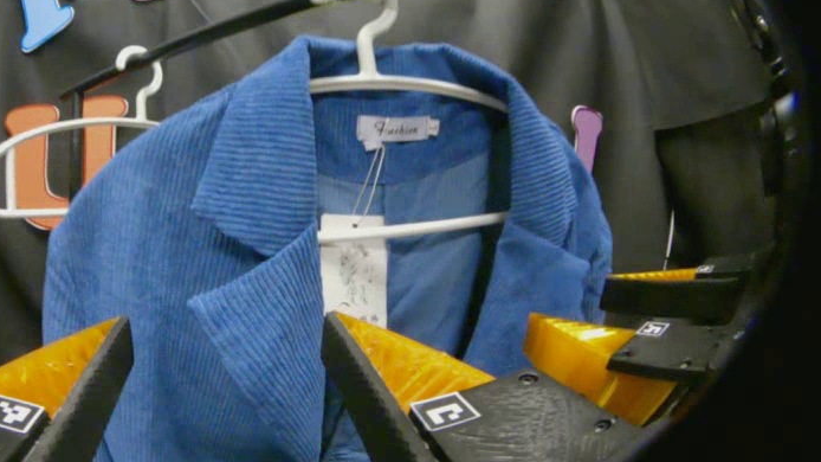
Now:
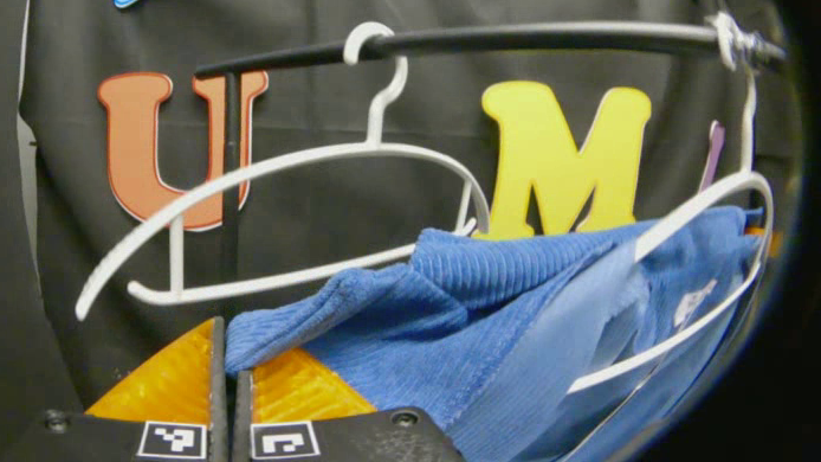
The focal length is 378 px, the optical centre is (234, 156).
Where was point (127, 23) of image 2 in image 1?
[29, 65]
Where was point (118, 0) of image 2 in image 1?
[24, 46]
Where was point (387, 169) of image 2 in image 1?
hidden
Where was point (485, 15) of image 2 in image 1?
hidden
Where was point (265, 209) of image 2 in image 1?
hidden
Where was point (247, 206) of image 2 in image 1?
hidden
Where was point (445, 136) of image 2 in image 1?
hidden
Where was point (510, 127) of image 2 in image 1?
hidden
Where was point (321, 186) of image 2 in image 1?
hidden
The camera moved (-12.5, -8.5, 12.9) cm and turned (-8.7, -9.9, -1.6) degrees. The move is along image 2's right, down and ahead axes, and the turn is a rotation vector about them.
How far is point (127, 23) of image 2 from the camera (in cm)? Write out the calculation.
In image 1: (29, 65)
Lens distortion: too large to triangulate
Depth ≈ 60.7 cm
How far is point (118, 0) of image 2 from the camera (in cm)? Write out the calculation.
In image 1: (24, 46)
Lens distortion: too large to triangulate
Depth ≈ 60.6 cm
